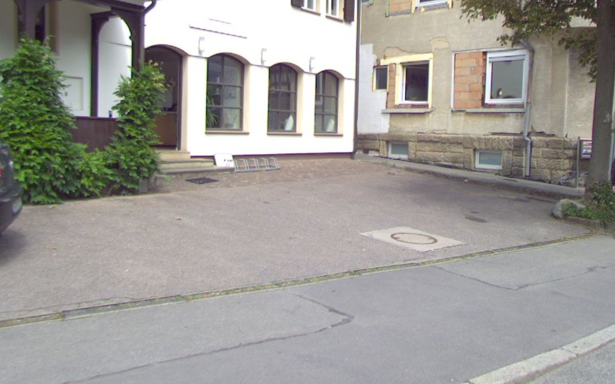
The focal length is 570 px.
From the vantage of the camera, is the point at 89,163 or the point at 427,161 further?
the point at 427,161

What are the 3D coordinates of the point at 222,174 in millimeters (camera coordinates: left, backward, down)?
(1781, -11999, -371)

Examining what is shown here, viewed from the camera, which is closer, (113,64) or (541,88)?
(113,64)

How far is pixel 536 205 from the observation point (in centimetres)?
1111

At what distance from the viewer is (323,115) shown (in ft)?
53.7

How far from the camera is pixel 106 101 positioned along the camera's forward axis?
1084 cm

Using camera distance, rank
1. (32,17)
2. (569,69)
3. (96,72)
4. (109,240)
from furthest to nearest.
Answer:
(569,69) > (96,72) > (32,17) > (109,240)

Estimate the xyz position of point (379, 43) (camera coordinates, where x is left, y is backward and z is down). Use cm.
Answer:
(-260, -2021, -515)

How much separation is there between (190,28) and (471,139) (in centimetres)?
978

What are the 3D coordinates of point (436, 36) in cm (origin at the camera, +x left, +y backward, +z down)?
(-429, -1854, -497)

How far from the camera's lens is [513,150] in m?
17.0

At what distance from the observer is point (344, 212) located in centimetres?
950

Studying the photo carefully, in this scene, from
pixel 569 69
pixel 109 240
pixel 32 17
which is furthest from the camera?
pixel 569 69

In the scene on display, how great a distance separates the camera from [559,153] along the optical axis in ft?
55.2

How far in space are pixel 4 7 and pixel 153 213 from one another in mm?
4439

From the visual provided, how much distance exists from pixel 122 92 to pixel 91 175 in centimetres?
154

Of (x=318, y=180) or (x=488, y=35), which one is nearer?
(x=318, y=180)

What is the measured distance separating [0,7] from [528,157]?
45.6 feet

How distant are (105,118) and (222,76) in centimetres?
448

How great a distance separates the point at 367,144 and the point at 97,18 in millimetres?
12238

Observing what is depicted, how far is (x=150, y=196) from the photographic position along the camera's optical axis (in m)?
9.31

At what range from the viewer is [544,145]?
16.3m

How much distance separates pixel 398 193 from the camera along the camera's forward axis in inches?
461
